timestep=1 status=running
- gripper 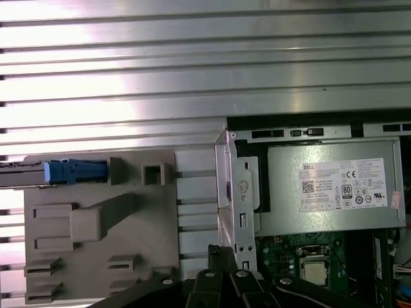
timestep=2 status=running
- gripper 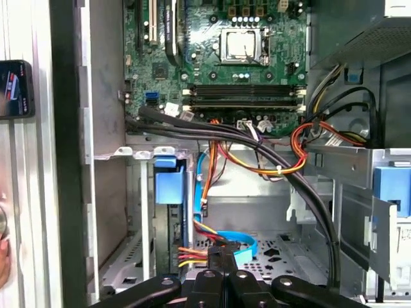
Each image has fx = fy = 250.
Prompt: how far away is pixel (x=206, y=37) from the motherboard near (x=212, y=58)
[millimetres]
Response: Estimated: 27 mm.

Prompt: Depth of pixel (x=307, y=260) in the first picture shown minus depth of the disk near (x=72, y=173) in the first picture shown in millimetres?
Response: The gap is 107 mm.

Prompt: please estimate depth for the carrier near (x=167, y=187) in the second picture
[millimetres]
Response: Approximately 211 mm.

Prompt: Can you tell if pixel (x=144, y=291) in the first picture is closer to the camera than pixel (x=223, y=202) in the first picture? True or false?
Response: true

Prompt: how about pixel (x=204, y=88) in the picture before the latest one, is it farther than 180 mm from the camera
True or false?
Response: true

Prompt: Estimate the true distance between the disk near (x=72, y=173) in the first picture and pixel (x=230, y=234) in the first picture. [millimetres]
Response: It's about 161 mm.

